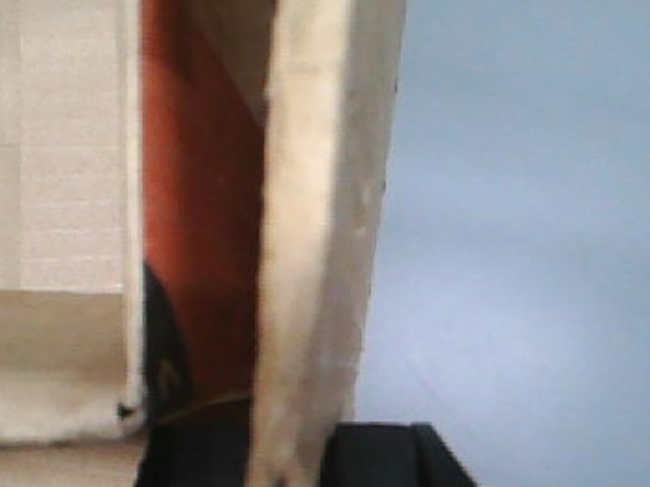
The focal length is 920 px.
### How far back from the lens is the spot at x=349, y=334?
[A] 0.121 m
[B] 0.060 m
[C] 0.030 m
A

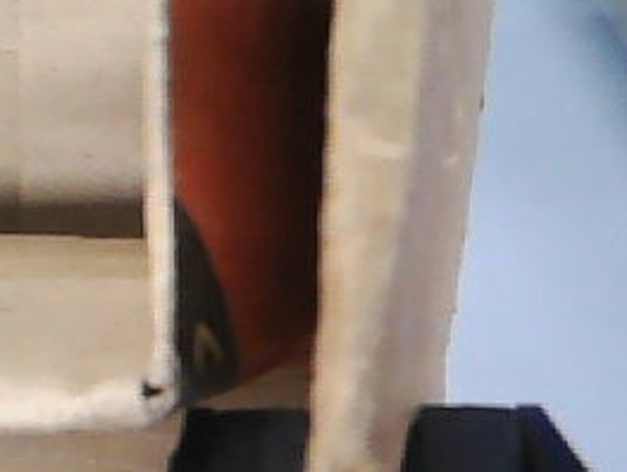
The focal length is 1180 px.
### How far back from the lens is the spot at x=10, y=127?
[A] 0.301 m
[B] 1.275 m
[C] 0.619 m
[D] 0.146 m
A

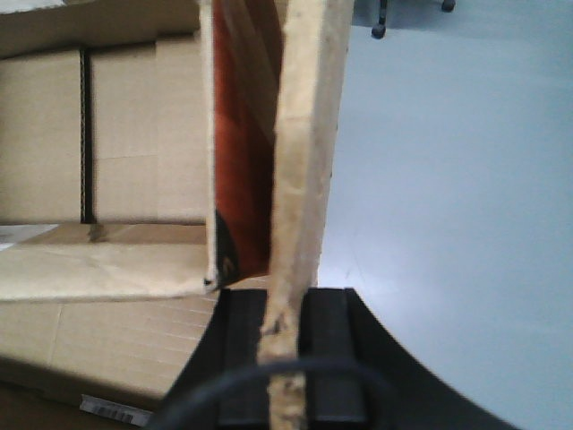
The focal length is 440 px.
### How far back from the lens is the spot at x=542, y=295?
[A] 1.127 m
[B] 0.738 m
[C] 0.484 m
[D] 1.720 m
A

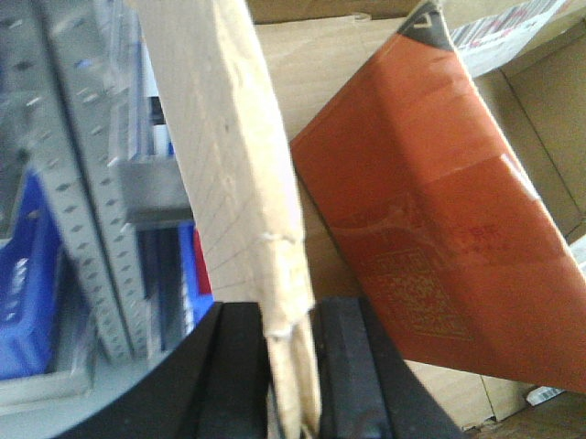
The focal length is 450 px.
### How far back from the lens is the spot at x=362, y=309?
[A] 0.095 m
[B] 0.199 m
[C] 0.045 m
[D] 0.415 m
A

